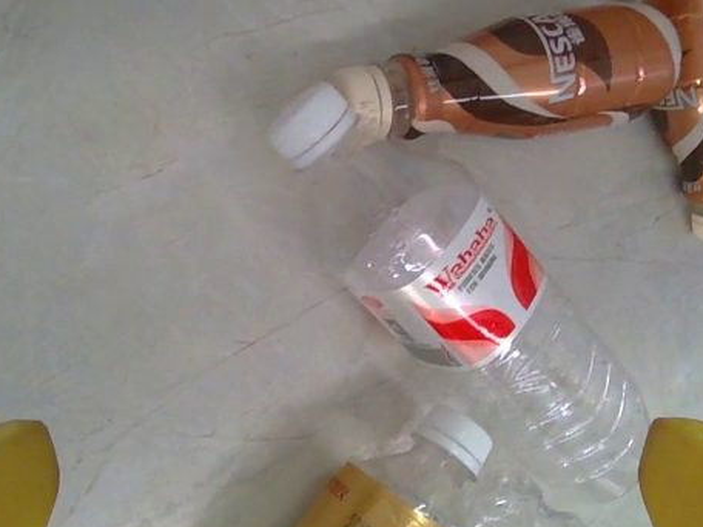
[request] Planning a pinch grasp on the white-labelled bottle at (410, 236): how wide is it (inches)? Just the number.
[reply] 2.5
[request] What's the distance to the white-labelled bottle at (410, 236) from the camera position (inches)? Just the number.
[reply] 9.2
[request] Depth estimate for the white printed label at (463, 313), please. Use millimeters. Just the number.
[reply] 228
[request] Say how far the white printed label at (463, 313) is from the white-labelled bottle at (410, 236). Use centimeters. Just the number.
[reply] 3.5
